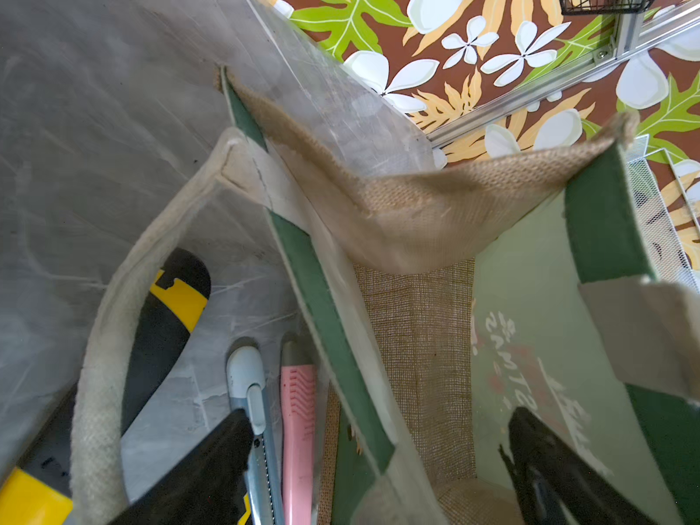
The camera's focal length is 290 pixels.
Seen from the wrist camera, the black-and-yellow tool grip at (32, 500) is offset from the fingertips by sixteen centimetres left.
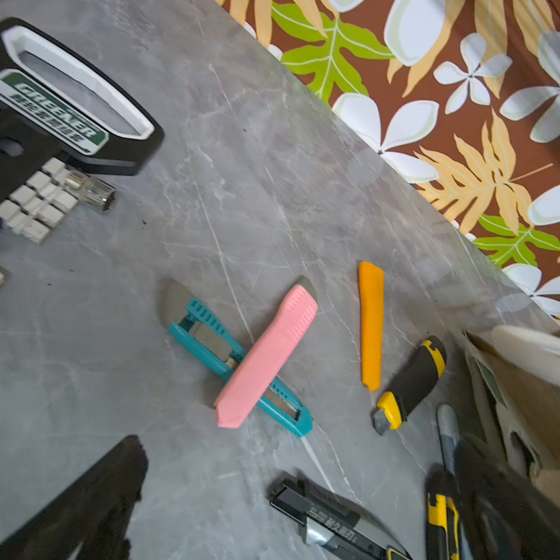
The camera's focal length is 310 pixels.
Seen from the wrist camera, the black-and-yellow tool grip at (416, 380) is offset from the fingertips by thirteen centimetres right.
